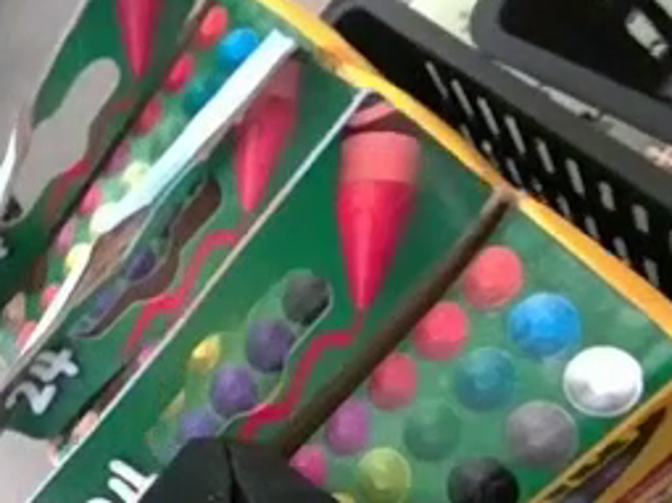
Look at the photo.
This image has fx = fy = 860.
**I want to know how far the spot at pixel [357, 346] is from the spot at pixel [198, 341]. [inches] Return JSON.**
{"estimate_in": 0.9}

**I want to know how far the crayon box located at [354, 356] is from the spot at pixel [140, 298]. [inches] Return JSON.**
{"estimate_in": 1.3}

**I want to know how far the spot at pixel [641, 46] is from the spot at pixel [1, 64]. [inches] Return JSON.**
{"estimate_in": 82.2}

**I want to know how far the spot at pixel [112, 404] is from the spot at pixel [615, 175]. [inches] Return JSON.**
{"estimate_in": 3.3}

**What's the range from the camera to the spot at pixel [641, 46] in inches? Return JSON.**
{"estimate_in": 7.4}

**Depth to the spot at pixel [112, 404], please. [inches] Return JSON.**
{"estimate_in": 4.8}

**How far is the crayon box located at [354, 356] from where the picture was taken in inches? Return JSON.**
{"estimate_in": 4.7}

